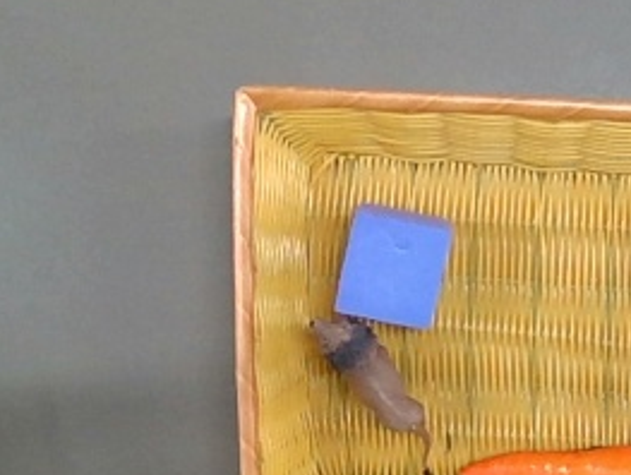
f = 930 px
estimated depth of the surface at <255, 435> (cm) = 57
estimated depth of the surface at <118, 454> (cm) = 65
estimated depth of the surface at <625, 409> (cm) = 59
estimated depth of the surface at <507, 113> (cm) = 54
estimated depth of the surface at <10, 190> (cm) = 67
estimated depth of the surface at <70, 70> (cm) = 66
